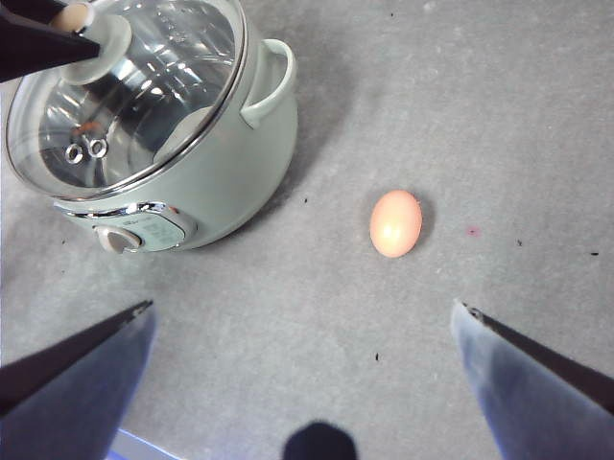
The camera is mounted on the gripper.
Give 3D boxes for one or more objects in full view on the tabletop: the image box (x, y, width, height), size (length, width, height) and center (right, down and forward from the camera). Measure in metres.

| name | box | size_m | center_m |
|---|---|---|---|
| brown egg | [370, 190, 52, 68] | [0.055, 0.040, 0.036] | [0.078, -0.002, 0.369] |

